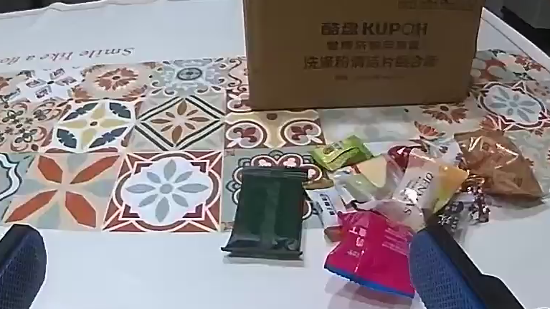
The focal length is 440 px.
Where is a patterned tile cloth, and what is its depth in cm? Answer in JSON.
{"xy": [146, 145], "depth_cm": 40.1}
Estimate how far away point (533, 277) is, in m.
0.232
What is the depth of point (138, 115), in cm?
44.6
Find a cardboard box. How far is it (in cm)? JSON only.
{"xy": [349, 18], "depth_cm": 37.4}
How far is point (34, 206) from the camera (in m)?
0.333
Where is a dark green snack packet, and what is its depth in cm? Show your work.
Location: (269, 212)
Edges: (237, 211), (302, 215)
Size in the image = sqrt((302 - 237)^2 + (215 - 211)^2) = 65 px
Physical size ≈ 4.6 cm
Distance from the camera = focal length * physical size / size in the image = 440 * 4.6 / 65 = 31.1 cm
